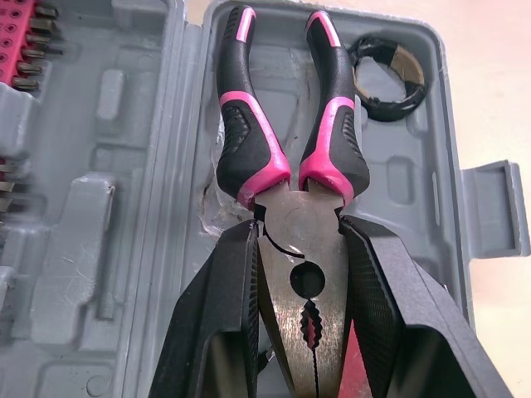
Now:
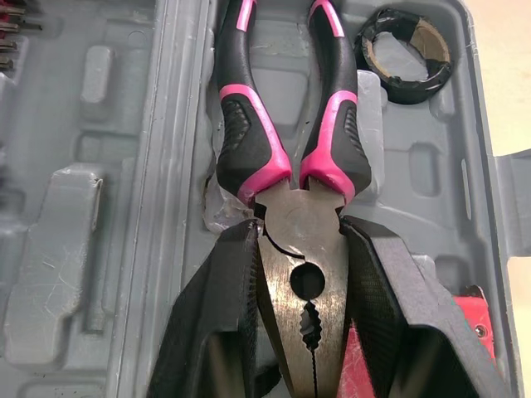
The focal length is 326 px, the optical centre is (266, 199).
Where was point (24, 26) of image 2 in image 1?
[48, 52]
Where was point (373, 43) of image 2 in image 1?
[356, 67]
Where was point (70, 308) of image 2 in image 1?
[86, 297]
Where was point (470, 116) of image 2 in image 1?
[440, 133]
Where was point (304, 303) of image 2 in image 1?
moved
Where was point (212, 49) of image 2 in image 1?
[212, 72]
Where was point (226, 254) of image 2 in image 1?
on the gripper
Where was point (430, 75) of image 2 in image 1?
[407, 96]
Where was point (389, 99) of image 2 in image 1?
[369, 117]
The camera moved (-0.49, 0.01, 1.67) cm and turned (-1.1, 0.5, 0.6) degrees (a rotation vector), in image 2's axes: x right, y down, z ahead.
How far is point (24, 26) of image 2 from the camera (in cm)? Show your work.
In image 1: (48, 52)
Lens distortion: small
With the camera's turn undone = (48, 52) rotated by (1.1, -0.5, -0.6) degrees = (40, 46)
Shift in y = 46 − 26 = 20 px
Pixels from centre = 46 − 199 = -153 px
Depth = (focal length × move down − pixels from centre × move ahead) / shift = (326 × 0.01 − (-153) × 1.67) / 20 = (3.26 − (-255.51)) / 20 = 258.77 / 20 = 12.9 cm
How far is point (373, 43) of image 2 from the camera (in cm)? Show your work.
In image 1: (356, 67)
Lens distortion: small
With the camera's turn undone = (356, 67) rotated by (1.1, -0.5, -0.6) degrees = (352, 59)
Shift in x = 352 − 373 = -21 px
Pixels from centre = 352 − 266 = 86 px
Depth = (focal length × move right − pixels from centre × move ahead) / shift = (326 × (-0.49) − 86 × 1.67) / (-21) = (-159.74 − 143.62) / (-21) = -303.36 / (-21) = 14.4 cm
